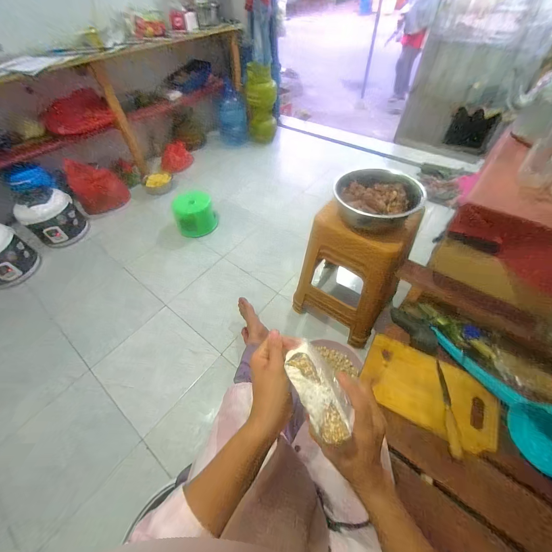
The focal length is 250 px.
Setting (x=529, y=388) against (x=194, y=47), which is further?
(x=194, y=47)

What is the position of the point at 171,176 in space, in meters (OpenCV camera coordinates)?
(-0.812, -0.777, 1.933)

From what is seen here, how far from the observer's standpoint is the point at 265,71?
7.195ft

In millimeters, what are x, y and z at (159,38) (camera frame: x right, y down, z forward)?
(-793, -1609, 1678)

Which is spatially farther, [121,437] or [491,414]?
[121,437]

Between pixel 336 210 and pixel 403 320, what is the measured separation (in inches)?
15.43

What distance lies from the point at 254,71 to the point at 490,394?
8.652 ft

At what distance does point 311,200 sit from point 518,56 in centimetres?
169.3

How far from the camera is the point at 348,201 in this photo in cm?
75.9

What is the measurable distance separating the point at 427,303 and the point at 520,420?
0.30m

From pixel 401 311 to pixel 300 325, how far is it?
499 millimetres

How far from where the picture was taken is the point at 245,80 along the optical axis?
7.197ft

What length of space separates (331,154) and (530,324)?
7.925 ft

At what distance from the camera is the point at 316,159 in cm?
258.3

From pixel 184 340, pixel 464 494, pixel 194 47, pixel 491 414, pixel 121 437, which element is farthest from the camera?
pixel 194 47

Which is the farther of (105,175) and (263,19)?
(263,19)

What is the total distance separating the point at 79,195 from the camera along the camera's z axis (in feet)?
5.11

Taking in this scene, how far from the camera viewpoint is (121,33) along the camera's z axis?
1.51 metres

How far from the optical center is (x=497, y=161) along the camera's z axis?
30.02 inches

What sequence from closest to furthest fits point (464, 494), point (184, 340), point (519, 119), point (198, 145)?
point (464, 494) < point (519, 119) < point (184, 340) < point (198, 145)

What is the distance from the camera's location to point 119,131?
174.1 cm

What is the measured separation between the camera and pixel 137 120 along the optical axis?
1821 mm

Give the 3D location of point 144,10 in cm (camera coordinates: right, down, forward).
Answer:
(-82.2, -166.2, 154.5)
